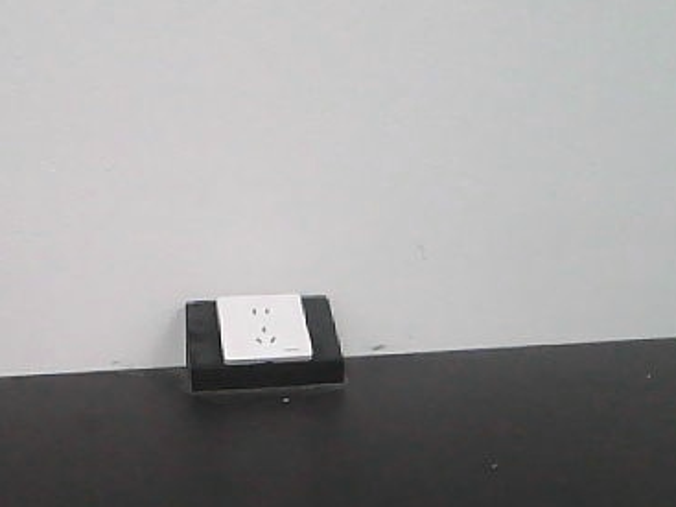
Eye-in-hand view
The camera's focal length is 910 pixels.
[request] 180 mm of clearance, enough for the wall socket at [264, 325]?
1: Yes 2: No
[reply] 1
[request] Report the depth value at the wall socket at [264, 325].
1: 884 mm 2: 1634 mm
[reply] 1
